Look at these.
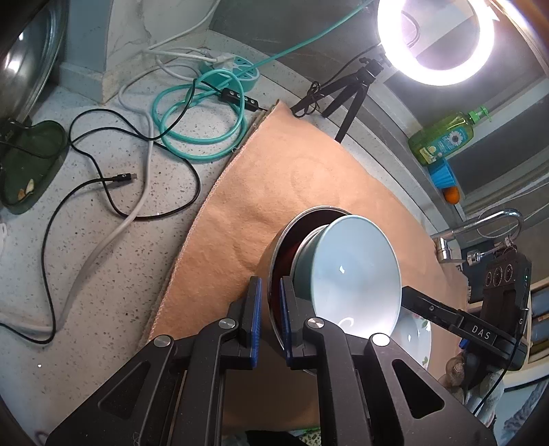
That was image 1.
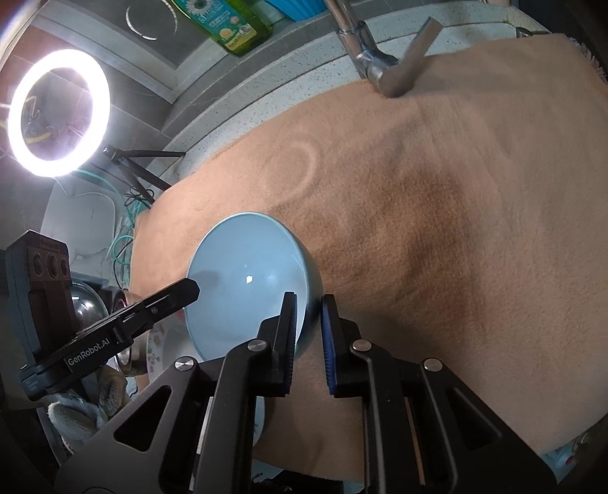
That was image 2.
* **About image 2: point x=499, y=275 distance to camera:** 122 mm
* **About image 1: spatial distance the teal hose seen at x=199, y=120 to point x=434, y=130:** 558 mm
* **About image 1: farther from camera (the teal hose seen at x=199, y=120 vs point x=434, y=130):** point x=434, y=130
